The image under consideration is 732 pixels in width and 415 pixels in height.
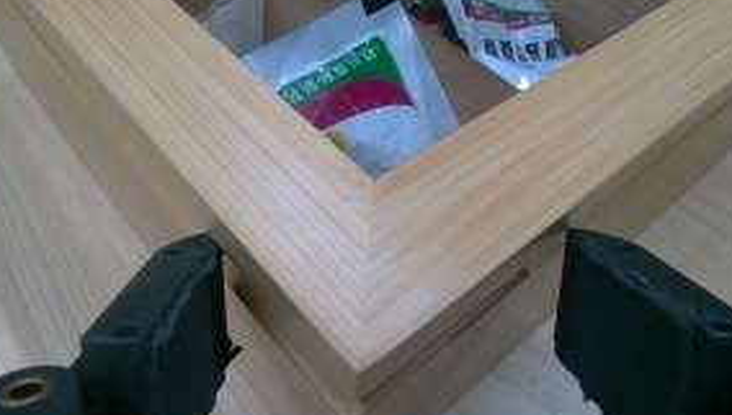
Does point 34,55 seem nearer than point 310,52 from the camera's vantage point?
No

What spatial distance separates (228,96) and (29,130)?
17.2cm

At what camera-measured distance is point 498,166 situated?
3.61 inches

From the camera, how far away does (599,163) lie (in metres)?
0.094

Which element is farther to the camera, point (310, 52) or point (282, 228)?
point (310, 52)

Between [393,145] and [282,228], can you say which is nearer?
[282,228]

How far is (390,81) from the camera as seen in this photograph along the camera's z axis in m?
0.142

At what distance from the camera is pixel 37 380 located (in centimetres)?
6.1

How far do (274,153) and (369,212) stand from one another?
0.018m

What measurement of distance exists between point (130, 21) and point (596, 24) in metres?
0.144

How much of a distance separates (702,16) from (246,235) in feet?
0.392

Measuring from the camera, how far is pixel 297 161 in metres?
0.089

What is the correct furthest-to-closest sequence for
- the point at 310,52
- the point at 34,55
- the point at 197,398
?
1. the point at 34,55
2. the point at 310,52
3. the point at 197,398

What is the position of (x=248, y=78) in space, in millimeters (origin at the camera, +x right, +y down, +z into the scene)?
(-21, -23, 98)

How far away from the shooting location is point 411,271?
7.8 cm

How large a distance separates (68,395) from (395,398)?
0.051 metres

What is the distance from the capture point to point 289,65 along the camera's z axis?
0.132 m

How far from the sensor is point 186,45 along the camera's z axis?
10.3cm

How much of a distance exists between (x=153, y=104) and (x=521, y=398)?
0.436 ft

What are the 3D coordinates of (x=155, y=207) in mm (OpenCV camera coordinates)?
(-49, 0, 129)

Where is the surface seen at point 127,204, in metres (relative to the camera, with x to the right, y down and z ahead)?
(-0.075, -0.001, 0.172)

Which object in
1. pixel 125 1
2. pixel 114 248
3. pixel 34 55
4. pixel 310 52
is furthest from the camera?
pixel 114 248

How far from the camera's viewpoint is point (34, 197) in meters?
0.203
